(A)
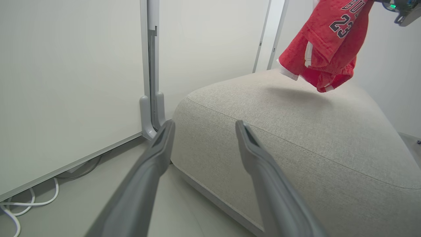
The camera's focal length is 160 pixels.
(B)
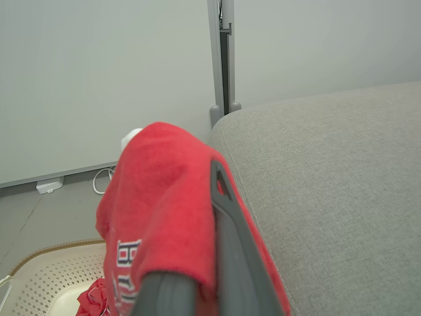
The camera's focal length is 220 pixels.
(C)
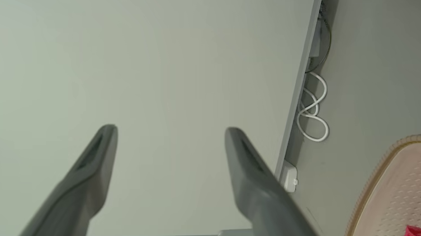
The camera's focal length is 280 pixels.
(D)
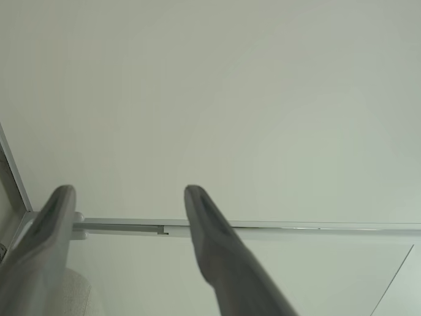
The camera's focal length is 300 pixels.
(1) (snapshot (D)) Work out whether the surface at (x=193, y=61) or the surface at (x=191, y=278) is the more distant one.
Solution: surface at (x=191, y=278)
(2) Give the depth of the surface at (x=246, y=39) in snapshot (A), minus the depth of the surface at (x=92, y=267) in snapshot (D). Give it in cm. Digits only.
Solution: 20
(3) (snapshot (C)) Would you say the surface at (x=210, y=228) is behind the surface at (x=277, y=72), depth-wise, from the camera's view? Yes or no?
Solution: Yes.
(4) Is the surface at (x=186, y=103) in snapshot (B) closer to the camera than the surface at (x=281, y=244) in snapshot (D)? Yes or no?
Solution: Yes.
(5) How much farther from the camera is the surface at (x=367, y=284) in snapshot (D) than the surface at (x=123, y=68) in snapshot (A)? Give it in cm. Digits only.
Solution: 51
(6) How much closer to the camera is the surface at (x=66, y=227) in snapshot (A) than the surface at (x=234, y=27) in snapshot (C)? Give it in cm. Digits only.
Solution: 31
